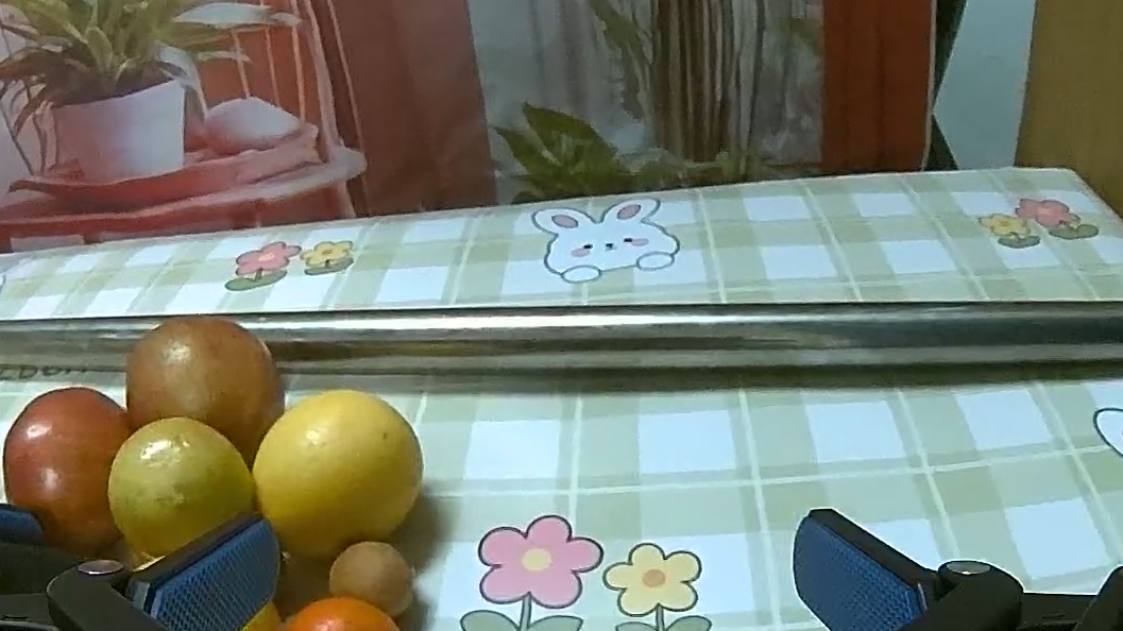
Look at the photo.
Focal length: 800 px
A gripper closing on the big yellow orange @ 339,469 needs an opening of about 5.6 cm.
